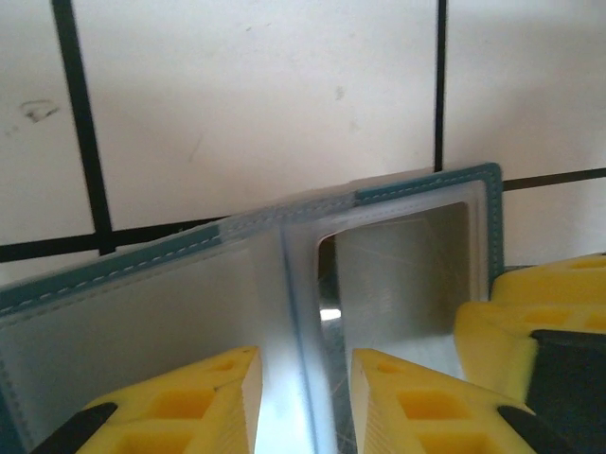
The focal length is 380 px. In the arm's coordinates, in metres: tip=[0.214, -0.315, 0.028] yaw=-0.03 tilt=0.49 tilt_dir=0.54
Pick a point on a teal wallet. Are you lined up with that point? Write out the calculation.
Teal wallet: pixel (89, 330)
Going straight down, the gripper lands at: (287, 341)
Error right in the image ≈ -0.048 m
Error up in the image ≈ 0.014 m
Image right, in the arm's axes = (cos(yaw), sin(yaw)) = (cos(-0.03), sin(-0.03)) = (1.000, -0.030)
Image up, in the arm's axes = (-sin(yaw), cos(yaw)) = (0.030, 1.000)
Move = error right · image right + error up · image up = -0.048 · (1.000, -0.030) + 0.014 · (0.030, 1.000) = (-0.048, 0.015) m
Goal = tip + move = (0.214, -0.315) + (-0.048, 0.015) = (0.166, -0.300) m
Distance to move = √((-0.048)² + 0.015²) = 0.050 m
Lined up (within 0.02 m)? 0.050 ≥ 0.02, so no
